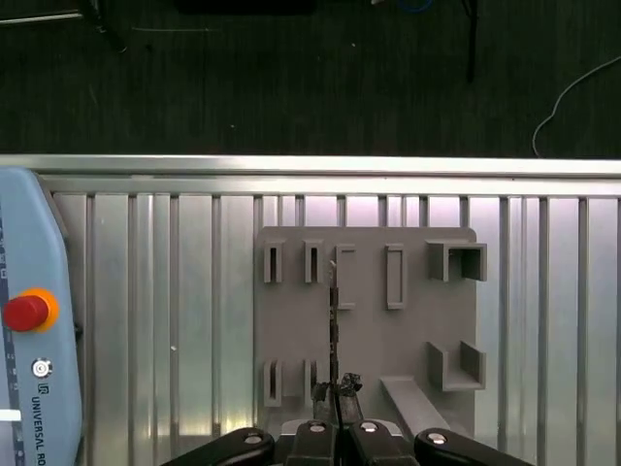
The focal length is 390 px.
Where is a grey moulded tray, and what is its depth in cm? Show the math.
Pixel: (406, 285)
Endpoints: (255, 331), (474, 331)
Size in pixels = 474 - 255 = 219 px
Physical size ~ 20.9 cm
Depth = focal length * physical size / size in pixels = 390 * 20.9 / 219 = 37.2 cm
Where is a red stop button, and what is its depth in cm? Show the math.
Pixel: (26, 313)
Endpoints: (26, 296), (26, 331)
Size in pixels = 331 - 296 = 35 px
Physical size ~ 2.8 cm
Depth = focal length * physical size / size in pixels = 390 * 2.8 / 35 = 31.2 cm
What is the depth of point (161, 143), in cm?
118.6
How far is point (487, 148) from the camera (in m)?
1.204
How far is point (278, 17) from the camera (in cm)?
118.9
